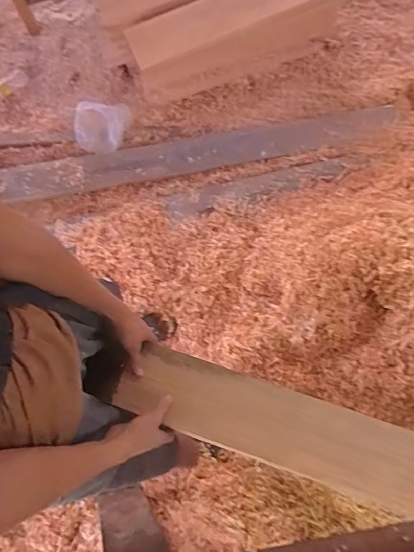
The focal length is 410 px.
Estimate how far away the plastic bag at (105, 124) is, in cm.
160.0
